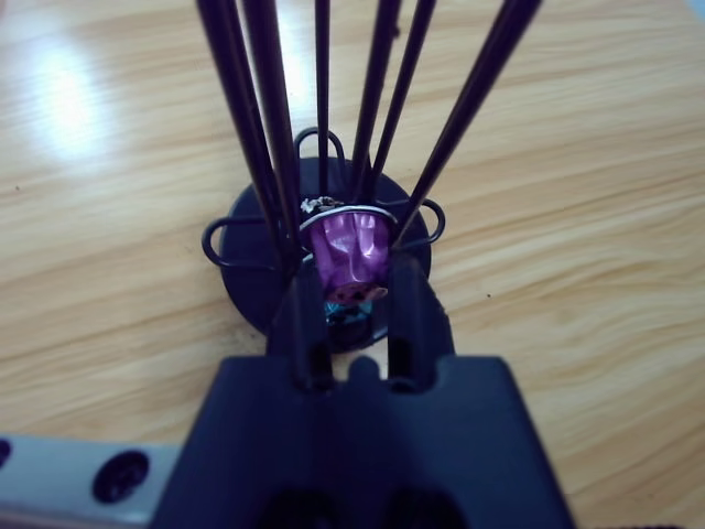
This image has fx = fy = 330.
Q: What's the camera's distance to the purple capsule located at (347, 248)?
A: It's about 105 mm away.
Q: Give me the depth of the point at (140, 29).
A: Close to 209 mm.
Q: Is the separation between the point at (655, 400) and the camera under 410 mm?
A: yes
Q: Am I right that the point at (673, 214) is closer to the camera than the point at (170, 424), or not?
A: no
